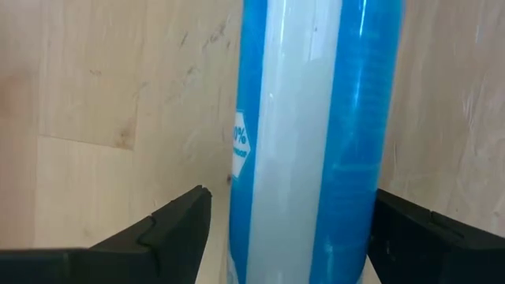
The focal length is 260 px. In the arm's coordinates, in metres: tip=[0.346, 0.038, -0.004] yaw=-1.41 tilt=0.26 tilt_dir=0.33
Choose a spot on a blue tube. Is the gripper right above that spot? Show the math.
Blue tube: pixel (315, 141)
Going straight down, the gripper lands at: (278, 189)
Error right in the image ≈ 0.009 m
Error up in the image ≈ 0.023 m
Image right, in the arm's axes = (cos(yaw), sin(yaw)) = (cos(-1.41), sin(-1.41)) = (0.160, -0.987)
Image up, in the arm's axes = (-sin(yaw), cos(yaw)) = (0.987, 0.160)
Move = error right × image right + error up × image up = 0.009 × (0.160, -0.987) + 0.023 × (0.987, 0.160) = (0.024, -0.005) m
Goal = tip + move = (0.346, 0.038) + (0.024, -0.005) = (0.370, 0.033) m
Distance to move = √(0.024² + (-0.005)²) = 0.025 m
Lined up (within 0.02 m)? 0.025 ≥ 0.02, so no
